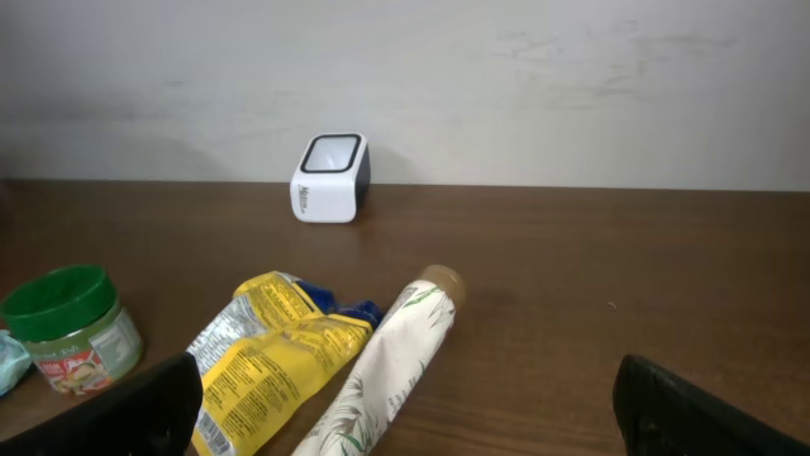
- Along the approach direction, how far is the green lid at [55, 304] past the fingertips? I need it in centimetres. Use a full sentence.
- Ignoring sideways offset, the green lid at [55, 304] is ahead of the fingertips along the gripper's axis by 17.6 cm.
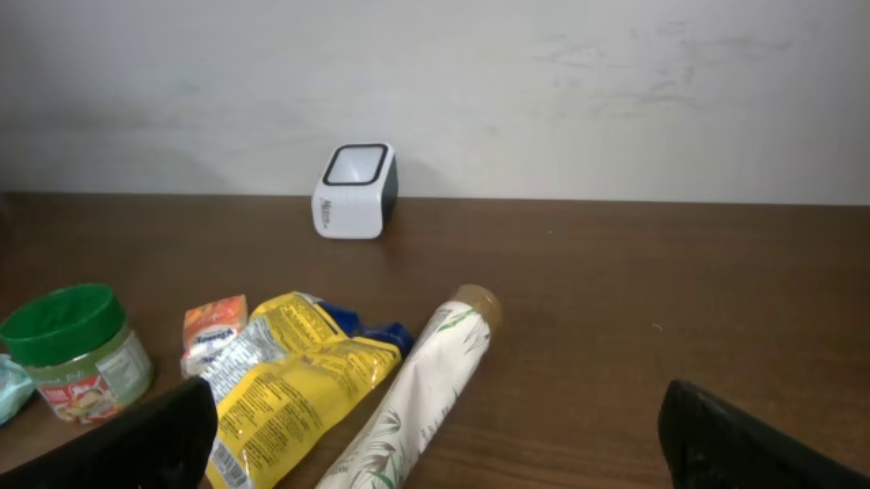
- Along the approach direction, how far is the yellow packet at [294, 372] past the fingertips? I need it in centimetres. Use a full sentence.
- Ignoring sideways offset, the yellow packet at [294, 372] is ahead of the fingertips along the gripper's axis by 17.4 cm.
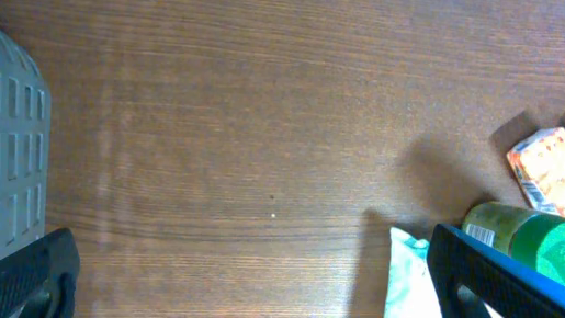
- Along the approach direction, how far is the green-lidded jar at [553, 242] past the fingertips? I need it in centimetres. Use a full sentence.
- Ignoring sideways offset, the green-lidded jar at [553, 242] is ahead of the fingertips along the gripper's axis by 13.0 cm.
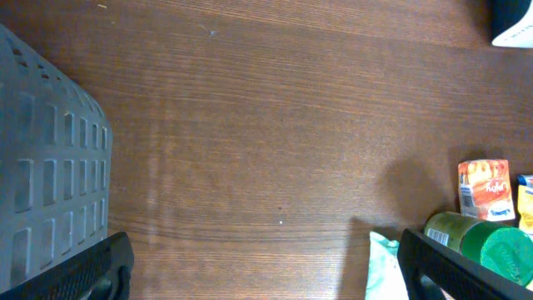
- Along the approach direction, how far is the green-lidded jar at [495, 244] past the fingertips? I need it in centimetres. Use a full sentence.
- Ignoring sideways offset, the green-lidded jar at [495, 244] is ahead of the fingertips along the gripper's axis by 12.9 cm.
